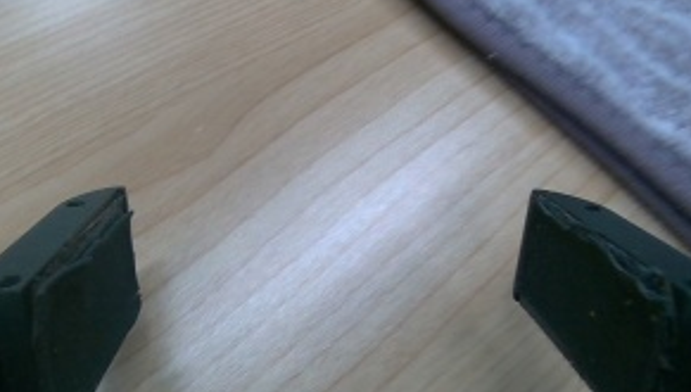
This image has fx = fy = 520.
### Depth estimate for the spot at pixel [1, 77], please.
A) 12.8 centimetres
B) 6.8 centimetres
A

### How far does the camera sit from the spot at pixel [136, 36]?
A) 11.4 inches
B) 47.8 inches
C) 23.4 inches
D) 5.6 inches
D

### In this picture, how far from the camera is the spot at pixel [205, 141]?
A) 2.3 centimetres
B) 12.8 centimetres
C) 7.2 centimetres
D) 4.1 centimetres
B

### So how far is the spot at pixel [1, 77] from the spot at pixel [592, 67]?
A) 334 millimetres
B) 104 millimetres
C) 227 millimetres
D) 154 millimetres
D

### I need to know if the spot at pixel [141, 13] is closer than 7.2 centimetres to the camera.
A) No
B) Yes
A

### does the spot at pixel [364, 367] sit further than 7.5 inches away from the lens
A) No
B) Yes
A

